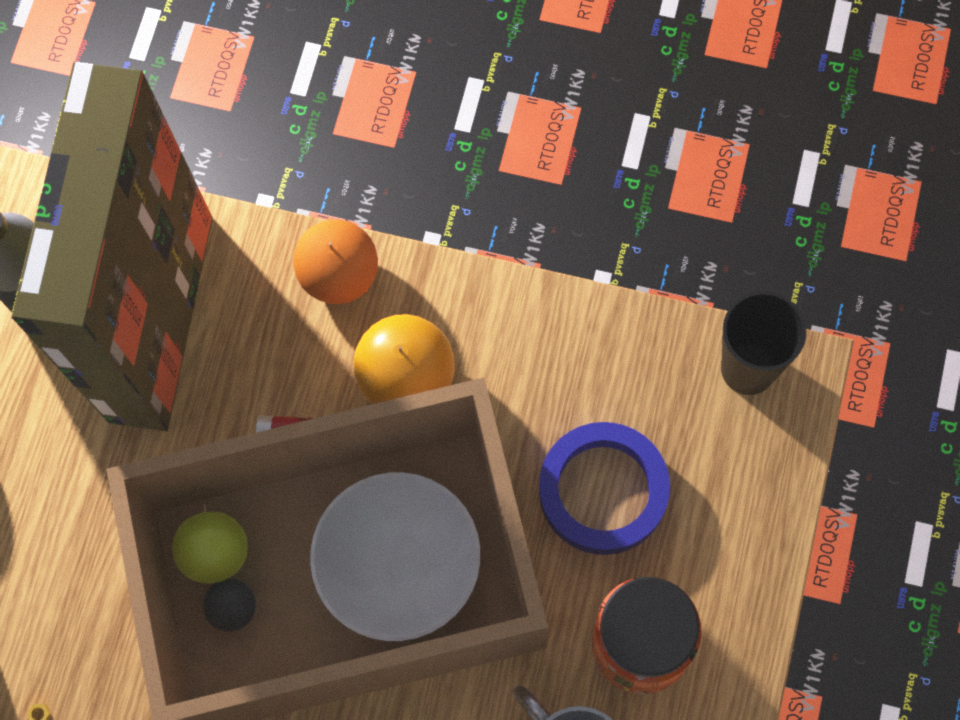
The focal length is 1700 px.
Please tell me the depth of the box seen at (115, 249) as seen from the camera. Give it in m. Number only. 1.22
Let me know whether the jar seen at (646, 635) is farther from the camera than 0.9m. Yes.
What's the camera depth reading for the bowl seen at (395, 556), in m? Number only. 1.40
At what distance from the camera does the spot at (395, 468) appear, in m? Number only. 1.43
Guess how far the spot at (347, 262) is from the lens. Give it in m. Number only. 1.42
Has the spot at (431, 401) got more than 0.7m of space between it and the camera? Yes.
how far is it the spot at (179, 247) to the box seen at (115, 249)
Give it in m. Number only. 0.18
